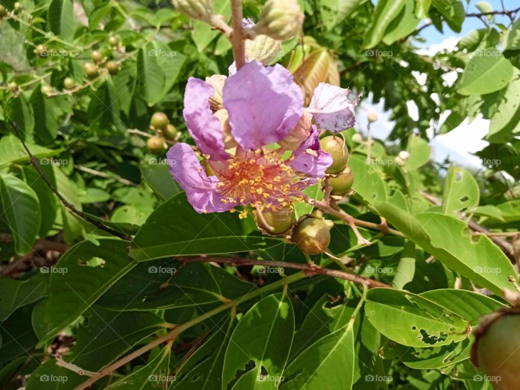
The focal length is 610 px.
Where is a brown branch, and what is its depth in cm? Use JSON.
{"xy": [287, 264], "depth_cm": 31.2}
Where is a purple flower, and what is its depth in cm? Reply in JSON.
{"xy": [252, 132], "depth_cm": 24.2}
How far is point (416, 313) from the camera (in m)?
0.292
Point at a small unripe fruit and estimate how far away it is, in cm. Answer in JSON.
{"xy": [312, 235], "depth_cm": 27.8}
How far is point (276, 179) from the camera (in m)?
0.269
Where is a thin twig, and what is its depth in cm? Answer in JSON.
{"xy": [60, 196], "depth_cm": 32.9}
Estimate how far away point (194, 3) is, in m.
0.218
